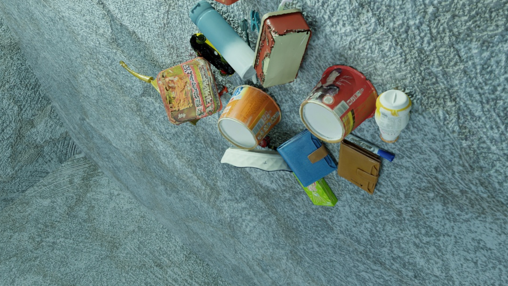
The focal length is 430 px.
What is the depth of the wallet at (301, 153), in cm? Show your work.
Endpoints: (293, 136), (323, 177)
Actual size ≈ 13.0 cm
Apparent size = √((323 − 293)² + (177 − 136)²) = 51 px
Depth = focal length × actual size / apparent size = 430 × 13.0 / 51 = 109.6 cm
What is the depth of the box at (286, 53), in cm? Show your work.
Endpoints: (290, 9), (273, 86)
Actual size ≈ 16.2 cm
Apparent size = √((290 − 273)² + (86 − 9)²) = 79 px
Depth = focal length × actual size / apparent size = 430 × 16.2 / 79 = 88.2 cm
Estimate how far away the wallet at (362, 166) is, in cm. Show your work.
Endpoints: (339, 156), (379, 175)
Actual size ≈ 10.6 cm
Apparent size = √((379 − 339)² + (175 − 156)²) = 44 px
Depth = focal length × actual size / apparent size = 430 × 10.6 / 44 = 103.6 cm
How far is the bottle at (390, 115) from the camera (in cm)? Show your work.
Endpoints: (396, 89), (387, 142)
Actual size ≈ 10.3 cm
Apparent size = √((396 − 387)² + (142 − 89)²) = 54 px
Depth = focal length × actual size / apparent size = 430 × 10.3 / 54 = 82.0 cm
